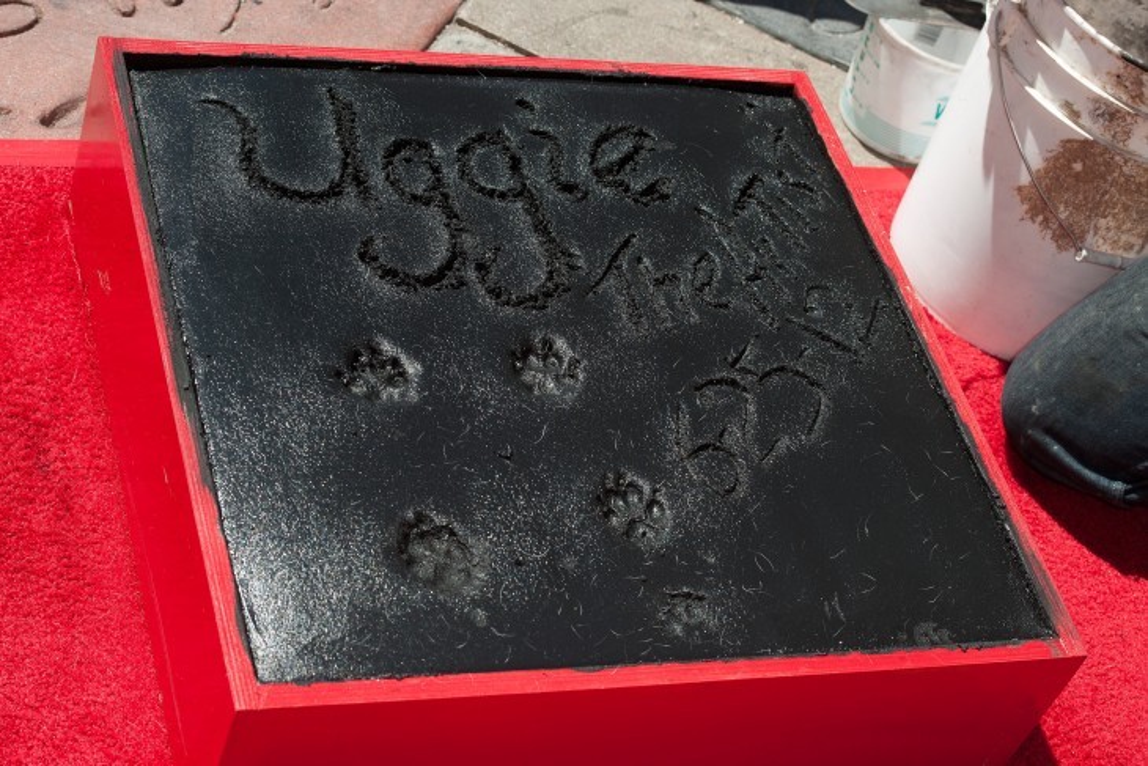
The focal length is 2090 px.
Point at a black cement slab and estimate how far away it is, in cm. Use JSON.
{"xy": [551, 379], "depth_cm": 136.8}
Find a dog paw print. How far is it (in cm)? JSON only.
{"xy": [439, 554], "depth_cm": 128.7}
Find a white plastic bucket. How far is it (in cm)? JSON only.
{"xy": [901, 84], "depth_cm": 182.2}
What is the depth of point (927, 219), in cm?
168.6
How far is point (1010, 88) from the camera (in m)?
1.576
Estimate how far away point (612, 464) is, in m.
1.345
